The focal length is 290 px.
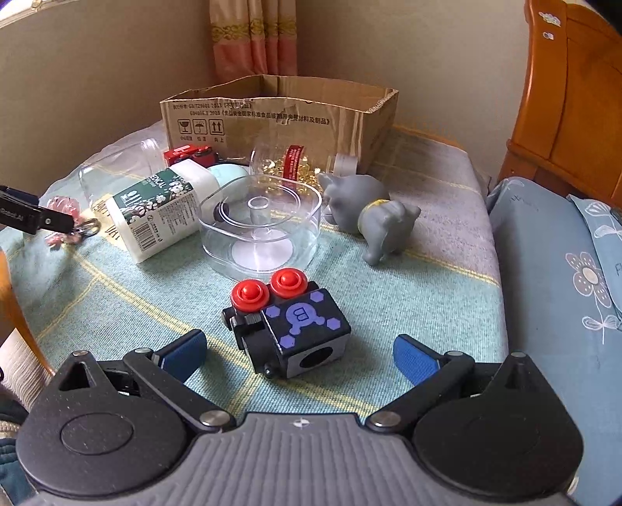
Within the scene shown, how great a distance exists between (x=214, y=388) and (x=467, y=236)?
0.756 feet

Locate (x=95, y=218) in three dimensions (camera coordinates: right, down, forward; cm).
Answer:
(-20.8, -4.9, 23.8)

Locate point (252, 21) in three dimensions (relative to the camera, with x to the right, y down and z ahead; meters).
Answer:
(-0.125, -0.639, 0.545)

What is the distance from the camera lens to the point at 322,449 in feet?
0.159

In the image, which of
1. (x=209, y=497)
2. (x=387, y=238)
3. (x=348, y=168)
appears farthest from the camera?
(x=348, y=168)

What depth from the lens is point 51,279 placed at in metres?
0.176

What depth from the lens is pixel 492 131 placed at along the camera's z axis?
70.4cm

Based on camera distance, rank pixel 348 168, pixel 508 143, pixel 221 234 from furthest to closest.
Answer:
pixel 508 143 → pixel 348 168 → pixel 221 234

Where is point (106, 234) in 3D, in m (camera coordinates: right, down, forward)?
(-0.174, -0.029, 0.217)

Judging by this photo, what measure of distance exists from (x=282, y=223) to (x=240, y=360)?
0.119 m

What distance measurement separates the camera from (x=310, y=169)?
0.908 feet

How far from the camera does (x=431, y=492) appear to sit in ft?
0.111

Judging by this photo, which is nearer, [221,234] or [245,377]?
[245,377]

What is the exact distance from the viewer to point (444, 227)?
23.3cm

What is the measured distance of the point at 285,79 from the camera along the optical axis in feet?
1.433

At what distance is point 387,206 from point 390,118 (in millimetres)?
268

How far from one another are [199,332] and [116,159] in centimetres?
36.2

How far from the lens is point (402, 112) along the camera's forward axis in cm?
83.3

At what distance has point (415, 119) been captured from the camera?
0.824 metres

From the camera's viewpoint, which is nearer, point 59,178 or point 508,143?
point 59,178

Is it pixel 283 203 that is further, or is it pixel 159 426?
pixel 283 203

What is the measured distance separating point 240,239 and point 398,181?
0.186 metres

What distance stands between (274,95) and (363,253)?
1.330ft
